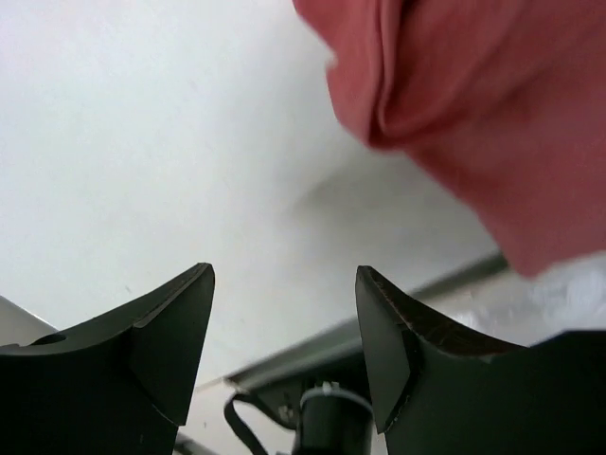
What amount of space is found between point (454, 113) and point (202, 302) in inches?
4.57

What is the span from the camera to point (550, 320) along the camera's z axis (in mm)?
223

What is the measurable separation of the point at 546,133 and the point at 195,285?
0.144m

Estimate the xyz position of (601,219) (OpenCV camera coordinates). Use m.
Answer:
(0.132, -0.005, 0.158)

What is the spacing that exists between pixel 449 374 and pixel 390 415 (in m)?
0.043

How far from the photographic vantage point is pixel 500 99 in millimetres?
135

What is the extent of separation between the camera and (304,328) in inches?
11.60

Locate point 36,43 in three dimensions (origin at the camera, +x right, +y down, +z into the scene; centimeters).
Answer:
(-13.2, -9.6, 18.7)

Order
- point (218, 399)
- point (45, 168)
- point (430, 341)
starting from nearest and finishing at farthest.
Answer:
point (430, 341)
point (45, 168)
point (218, 399)

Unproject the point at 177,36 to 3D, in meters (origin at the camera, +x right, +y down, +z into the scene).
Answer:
(-0.054, -0.089, 0.169)

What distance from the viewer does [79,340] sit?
0.242 ft

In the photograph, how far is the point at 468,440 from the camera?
0.190ft

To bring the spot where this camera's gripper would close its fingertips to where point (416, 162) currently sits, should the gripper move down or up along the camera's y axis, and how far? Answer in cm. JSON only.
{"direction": "up", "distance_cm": 4.7}

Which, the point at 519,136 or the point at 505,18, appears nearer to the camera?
the point at 505,18

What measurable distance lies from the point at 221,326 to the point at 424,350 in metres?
0.275

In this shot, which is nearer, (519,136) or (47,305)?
(519,136)

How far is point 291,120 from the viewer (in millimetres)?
183

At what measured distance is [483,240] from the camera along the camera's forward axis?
20.3 centimetres

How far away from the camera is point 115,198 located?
248mm

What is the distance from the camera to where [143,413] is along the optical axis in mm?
85

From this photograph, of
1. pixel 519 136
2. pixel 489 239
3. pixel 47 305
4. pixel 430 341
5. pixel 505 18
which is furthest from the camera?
pixel 47 305

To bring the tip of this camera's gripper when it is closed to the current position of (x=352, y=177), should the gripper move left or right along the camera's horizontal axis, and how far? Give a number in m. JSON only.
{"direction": "right", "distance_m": 0.035}

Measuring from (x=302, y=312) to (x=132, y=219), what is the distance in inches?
5.51

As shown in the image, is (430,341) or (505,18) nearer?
(430,341)

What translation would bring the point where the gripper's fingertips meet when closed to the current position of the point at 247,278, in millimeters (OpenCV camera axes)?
(-30, 17, 120)

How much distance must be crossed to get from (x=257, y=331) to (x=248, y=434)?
19.3 cm

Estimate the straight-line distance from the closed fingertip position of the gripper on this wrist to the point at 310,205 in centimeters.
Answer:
7.3
